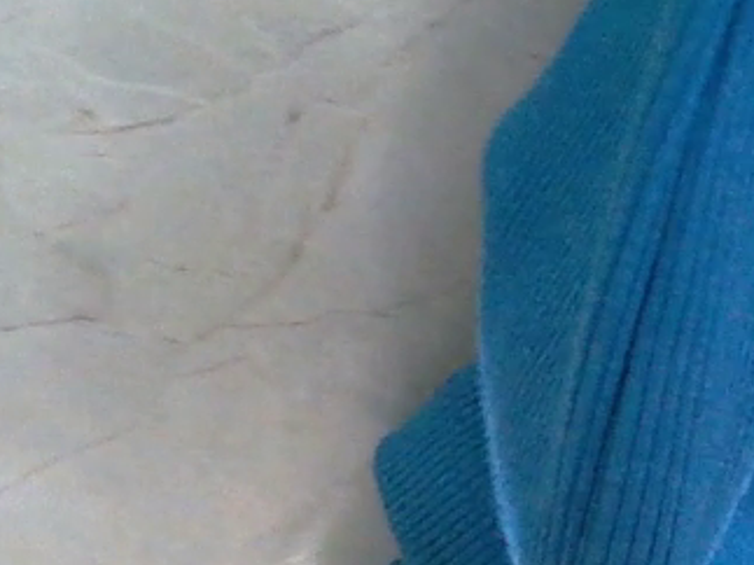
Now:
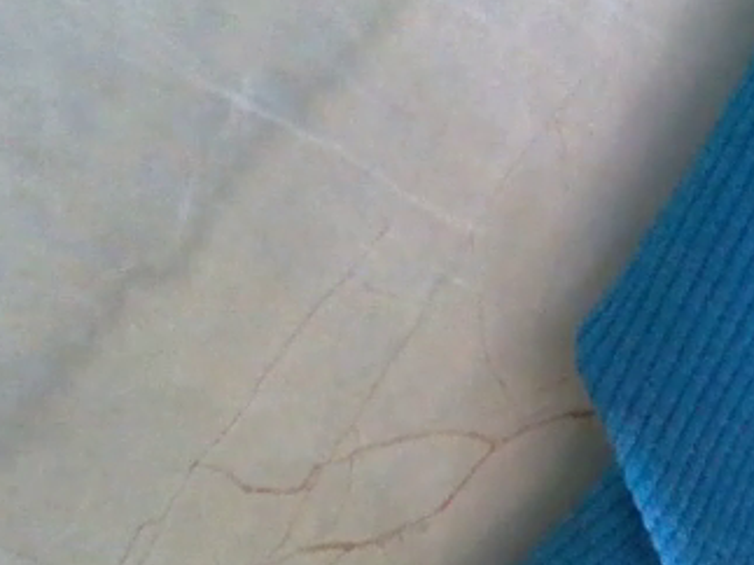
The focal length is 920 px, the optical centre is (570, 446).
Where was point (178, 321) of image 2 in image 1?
[354, 504]
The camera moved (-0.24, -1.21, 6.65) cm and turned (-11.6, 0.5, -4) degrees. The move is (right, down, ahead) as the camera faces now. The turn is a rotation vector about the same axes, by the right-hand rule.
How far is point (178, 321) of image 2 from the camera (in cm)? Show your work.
In image 1: (354, 504)
Lens distortion: small
Without the rotation = (354, 504) rotated by (11.6, -0.5, 4) degrees = (346, 301)
Disparity in x = 346 - 178 = 168 px
Pixels from centre = 346 - 570 = -224 px
Depth = (focal length · move right - pixels from centre · move ahead) / disparity = (920 · (-0.24) - (-224) · 6.65) / 168 = (-220.8 - (-1489.6)) / 168 = 1268.8 / 168 = 7.6 cm
